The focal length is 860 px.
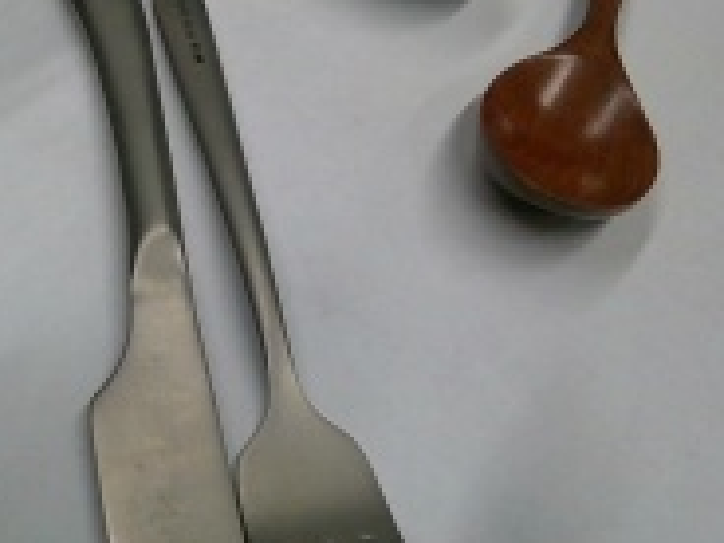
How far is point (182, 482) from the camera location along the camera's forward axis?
0.440 ft

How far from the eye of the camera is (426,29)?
0.769 ft

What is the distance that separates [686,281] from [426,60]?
86 mm

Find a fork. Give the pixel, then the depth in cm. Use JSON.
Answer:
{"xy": [308, 474], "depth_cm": 14.0}

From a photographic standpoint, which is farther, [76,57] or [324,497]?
[76,57]

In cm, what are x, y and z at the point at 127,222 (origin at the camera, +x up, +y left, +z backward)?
(1.0, 4.7, -16.7)

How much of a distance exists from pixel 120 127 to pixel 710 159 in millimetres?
144

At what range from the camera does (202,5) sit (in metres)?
0.218

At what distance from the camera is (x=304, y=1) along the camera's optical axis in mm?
232

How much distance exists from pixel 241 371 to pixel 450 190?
6.9cm

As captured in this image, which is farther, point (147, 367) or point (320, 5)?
point (320, 5)

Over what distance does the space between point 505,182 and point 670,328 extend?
0.045 m

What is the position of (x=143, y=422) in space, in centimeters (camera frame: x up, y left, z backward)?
(-2.5, 3.6, -14.0)

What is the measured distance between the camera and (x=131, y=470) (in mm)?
134

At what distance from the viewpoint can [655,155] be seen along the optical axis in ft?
0.649

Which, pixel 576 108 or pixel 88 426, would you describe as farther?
pixel 576 108

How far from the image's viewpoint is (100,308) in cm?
15.5

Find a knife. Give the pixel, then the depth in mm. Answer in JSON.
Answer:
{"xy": [163, 458], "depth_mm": 136}

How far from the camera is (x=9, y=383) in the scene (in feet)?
0.464
